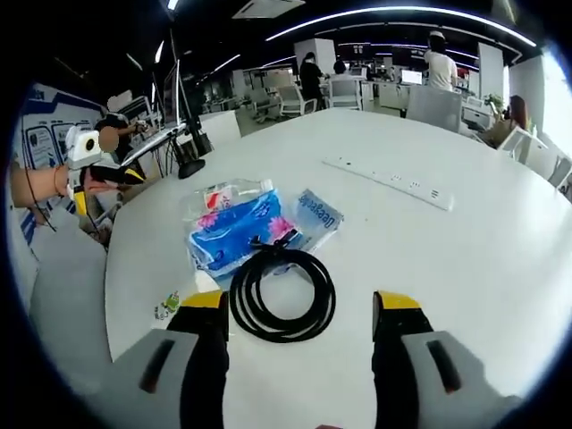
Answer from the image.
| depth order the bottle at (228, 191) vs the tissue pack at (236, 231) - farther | The bottle. |
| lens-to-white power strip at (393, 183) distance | 0.326m. |
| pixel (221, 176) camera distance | 0.463m. |
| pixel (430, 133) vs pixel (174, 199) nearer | Pixel (174, 199). |
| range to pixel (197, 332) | 0.062m. |
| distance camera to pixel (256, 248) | 0.227m. |
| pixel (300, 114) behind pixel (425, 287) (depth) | 2.618m. |
